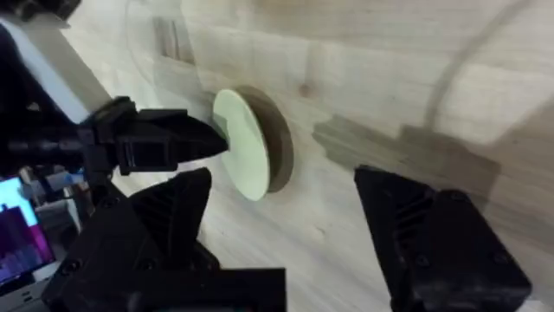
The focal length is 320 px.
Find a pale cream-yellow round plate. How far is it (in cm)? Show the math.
Position in the image: (245, 157)
Edge pixels: (231, 90), (254, 200)
Span in pixels = sqrt((254 - 231)^2 + (200 - 90)^2) = 112 px
Real span ≈ 11.2 cm
Depth = focal length * real span / span in pixels = 320 * 11.2 / 112 = 32.0 cm
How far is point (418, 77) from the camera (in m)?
0.19
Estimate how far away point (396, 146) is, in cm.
21.5
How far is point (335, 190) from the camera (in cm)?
26.7
